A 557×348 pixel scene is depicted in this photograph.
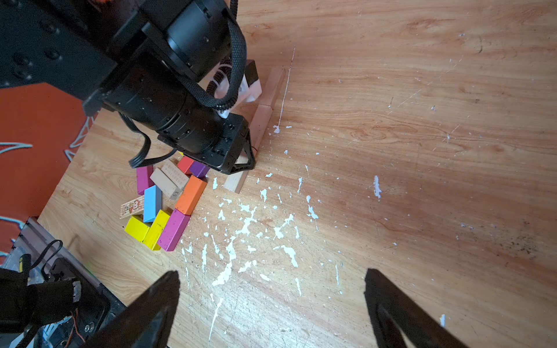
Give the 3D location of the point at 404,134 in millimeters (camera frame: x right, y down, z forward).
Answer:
(181, -44, 267)

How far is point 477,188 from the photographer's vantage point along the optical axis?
0.729 ft

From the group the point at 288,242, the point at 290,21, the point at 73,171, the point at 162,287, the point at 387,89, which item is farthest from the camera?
the point at 73,171

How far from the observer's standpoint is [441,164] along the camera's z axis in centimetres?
24.2

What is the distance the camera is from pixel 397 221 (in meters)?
0.239

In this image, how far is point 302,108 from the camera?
335 millimetres

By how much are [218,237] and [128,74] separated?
23.6cm

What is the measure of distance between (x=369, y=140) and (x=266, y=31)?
1.063 ft

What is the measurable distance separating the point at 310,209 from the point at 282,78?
235mm

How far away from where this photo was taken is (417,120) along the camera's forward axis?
26.7cm

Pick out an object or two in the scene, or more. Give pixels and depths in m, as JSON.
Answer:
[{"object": "orange block", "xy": [191, 194], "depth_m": 0.339}]

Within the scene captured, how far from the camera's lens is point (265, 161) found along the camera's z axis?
0.327 meters

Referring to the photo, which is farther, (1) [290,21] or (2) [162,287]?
(1) [290,21]

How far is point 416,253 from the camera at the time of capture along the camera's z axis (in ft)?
0.730

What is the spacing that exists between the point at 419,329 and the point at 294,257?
0.213 m

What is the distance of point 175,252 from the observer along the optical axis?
33.0cm

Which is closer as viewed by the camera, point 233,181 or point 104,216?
point 233,181

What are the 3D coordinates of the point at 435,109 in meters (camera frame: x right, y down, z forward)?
(0.221, -0.076, 0.263)
